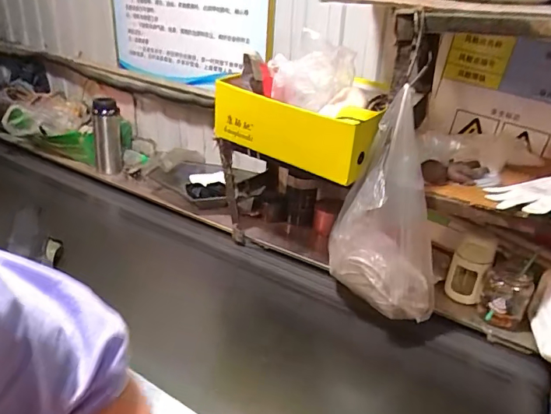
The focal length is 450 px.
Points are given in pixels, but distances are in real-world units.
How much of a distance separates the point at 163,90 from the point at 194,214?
1.380ft

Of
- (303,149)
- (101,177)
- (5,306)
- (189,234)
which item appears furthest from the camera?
(101,177)

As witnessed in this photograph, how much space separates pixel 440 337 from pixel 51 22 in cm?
151.9

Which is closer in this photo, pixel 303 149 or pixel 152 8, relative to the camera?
pixel 303 149

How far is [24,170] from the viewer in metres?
1.465

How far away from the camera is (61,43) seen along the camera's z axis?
152.2 cm

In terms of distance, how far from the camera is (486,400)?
2.500ft

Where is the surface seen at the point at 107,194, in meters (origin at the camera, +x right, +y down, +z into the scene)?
(-0.493, -0.035, 1.331)

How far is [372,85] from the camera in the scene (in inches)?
39.32

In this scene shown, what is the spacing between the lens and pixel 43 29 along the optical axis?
5.105 feet

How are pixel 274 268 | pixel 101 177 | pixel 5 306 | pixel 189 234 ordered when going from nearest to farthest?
pixel 5 306
pixel 274 268
pixel 189 234
pixel 101 177

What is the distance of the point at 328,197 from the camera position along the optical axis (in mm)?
1212

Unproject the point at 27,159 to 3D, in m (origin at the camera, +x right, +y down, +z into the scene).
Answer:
(-0.813, -0.155, 1.486)

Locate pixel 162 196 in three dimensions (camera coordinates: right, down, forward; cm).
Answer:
(-32.4, -3.0, 129.5)

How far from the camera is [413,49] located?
786mm

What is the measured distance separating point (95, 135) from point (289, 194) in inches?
25.40

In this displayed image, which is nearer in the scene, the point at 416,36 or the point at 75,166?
the point at 416,36

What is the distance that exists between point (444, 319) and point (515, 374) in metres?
0.159

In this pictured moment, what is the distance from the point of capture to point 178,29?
1.261 m

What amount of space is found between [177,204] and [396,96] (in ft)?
2.345

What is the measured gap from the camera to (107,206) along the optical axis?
127.5 cm

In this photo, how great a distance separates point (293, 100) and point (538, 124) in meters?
0.498

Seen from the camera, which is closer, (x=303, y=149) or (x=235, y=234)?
(x=303, y=149)
